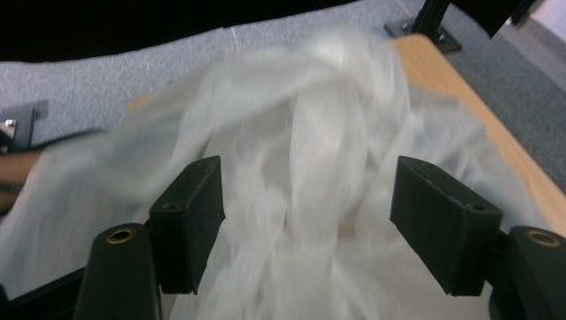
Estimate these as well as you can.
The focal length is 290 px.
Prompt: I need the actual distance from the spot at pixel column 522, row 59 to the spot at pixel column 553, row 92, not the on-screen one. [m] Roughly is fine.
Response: 0.27 metres.

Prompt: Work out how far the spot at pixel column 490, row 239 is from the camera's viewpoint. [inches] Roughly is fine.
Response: 3 inches.

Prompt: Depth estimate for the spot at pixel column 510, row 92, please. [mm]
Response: 1549 millimetres.

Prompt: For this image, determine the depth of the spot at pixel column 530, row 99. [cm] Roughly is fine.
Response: 152 centimetres.

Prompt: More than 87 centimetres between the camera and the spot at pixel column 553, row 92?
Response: Yes.

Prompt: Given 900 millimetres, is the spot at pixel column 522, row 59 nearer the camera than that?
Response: No.

